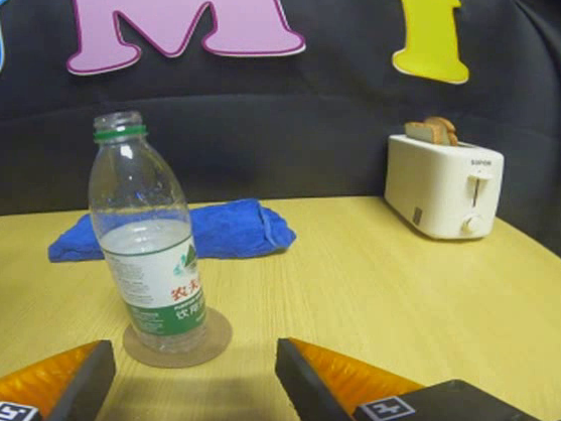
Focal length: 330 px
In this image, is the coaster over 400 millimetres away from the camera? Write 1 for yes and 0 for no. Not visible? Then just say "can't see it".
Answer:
0
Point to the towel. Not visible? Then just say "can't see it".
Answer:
(230, 227)
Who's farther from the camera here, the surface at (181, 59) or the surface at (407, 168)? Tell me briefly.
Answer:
It's the surface at (407, 168).
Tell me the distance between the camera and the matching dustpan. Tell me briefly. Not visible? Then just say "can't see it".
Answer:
can't see it
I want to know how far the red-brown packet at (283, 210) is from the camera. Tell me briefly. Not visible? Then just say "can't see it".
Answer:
can't see it
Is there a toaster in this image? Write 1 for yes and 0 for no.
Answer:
1
